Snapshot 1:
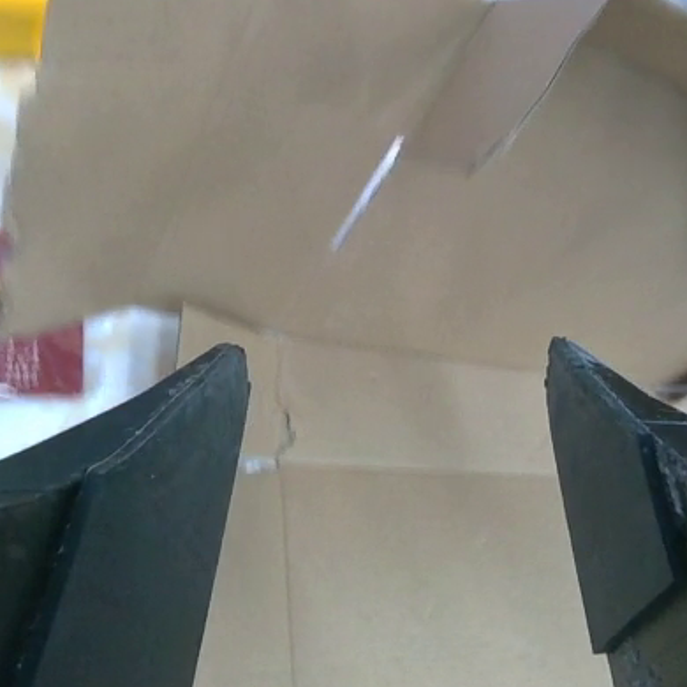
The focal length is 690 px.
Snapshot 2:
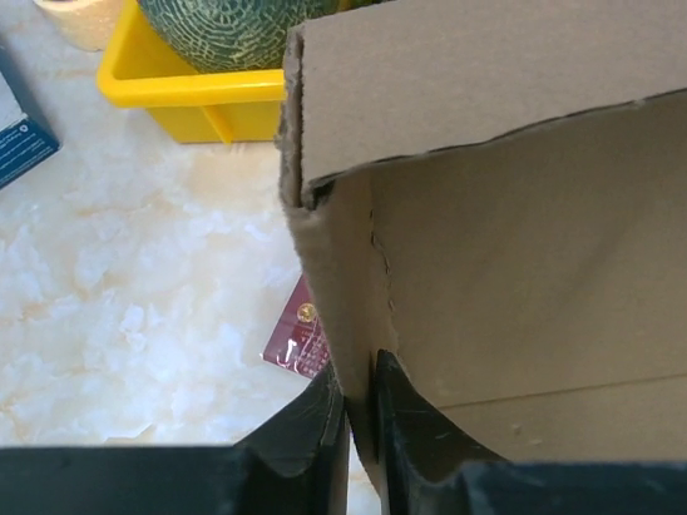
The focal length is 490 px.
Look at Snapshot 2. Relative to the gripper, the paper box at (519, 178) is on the right.
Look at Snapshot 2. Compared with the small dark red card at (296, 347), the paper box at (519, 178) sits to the right in the photo.
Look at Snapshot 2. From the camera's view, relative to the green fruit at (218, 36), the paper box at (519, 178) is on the right.
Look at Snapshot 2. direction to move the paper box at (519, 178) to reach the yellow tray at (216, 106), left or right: left
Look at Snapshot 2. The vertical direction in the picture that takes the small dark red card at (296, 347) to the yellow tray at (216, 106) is up.
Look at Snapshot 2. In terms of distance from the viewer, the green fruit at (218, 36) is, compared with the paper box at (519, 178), farther.
